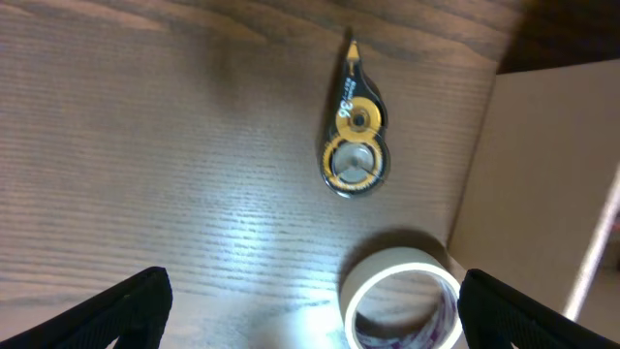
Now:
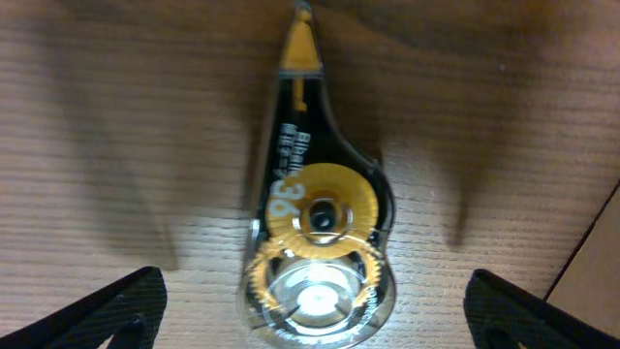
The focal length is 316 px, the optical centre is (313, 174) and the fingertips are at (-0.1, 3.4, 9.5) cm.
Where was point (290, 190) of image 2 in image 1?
[347, 105]
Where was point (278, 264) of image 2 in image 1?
[340, 144]
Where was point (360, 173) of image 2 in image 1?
[374, 103]
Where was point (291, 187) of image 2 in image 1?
[347, 104]
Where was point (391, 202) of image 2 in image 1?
[386, 116]
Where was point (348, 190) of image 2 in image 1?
[369, 110]
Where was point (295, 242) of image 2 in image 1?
[347, 132]
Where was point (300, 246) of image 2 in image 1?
[349, 134]
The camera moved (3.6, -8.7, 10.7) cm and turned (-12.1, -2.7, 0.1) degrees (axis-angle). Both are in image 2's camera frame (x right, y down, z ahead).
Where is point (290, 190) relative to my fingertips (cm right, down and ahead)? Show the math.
Match in image 1: (347, 105)
Lens distortion: small
With the camera's turn undone = (347, 105) rotated by (12.1, 2.7, -0.1) degrees = (365, 30)
Disparity in y = 30 − 190 = -160 px
Pixels from centre = 30 − 174 = -144 px
Depth = (focal length × move down − pixels from centre × move ahead) ÷ disparity = (316 × (-8.7) − (-144) × 10.7) ÷ (-160) = (-2749.2 − (-1540.8)) ÷ (-160) = -1208.4 ÷ (-160) = 7.6 cm
Right of the camera = (x − centre x) × depth ÷ focal length = (290 − 313) × 7.6 ÷ 316 = -0.6 cm
Down from the camera = (y − centre y) × depth ÷ focal length = (190 − 174) × 7.6 ÷ 316 = 0.4 cm
Offset = (right, down, depth) − fingertips = (-0.6, 0.4, 7.6) − (-0.1, 3.4, 9.5) = (-0.5, -3.0, -1.9) cm
Between the fingers? no
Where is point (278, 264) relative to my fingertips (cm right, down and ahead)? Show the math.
Match in image 1: (340, 144)
Lens distortion: small
With the camera's turn undone = (340, 144) rotated by (12.1, 2.7, -0.1) degrees = (357, 74)
Disparity in y = 74 − 264 = -190 px
Pixels from centre = 74 − 174 = -100 px
Depth = (focal length × move down − pixels from centre × move ahead) ÷ disparity = (316 × (-8.7) − (-100) × 10.7) ÷ (-190) = (-2749.2 − (-1070)) ÷ (-190) = -1679.2 ÷ (-190) = 8.8 cm
Right of the camera = (x − centre x) × depth ÷ focal length = (278 − 313) × 8.8 ÷ 316 = -1.0 cm
Down from the camera = (y − centre y) × depth ÷ focal length = (264 − 174) × 8.8 ÷ 316 = 2.5 cm
Offset = (right, down, depth) − fingertips = (-1.0, 2.5, 8.8) − (-0.1, 3.4, 9.5) = (-0.9, -0.9, -0.7) cm
Between the fingers? maybe
